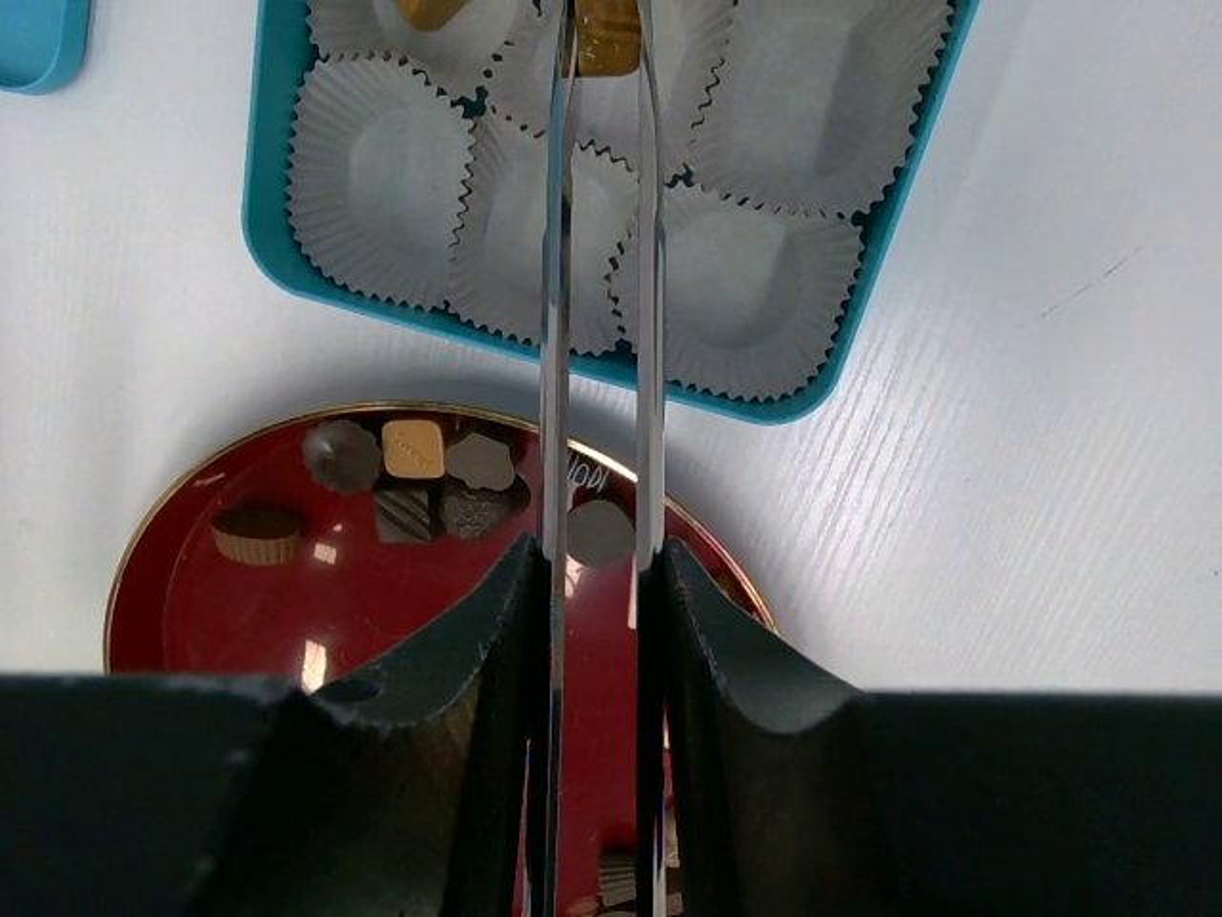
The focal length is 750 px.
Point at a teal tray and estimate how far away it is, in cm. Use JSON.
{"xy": [287, 56], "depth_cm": 21.6}
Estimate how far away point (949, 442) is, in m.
0.276
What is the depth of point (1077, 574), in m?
0.288
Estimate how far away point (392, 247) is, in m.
0.265
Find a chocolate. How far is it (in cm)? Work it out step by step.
Pixel: (340, 453)
Endpoints: (304, 457), (380, 457)
Size in the image = 380 - 304 = 76 px
True size ≈ 2.9 cm
Distance from the camera = focal length · true size / size in the image = 750 · 2.9 / 76 = 28.6 cm
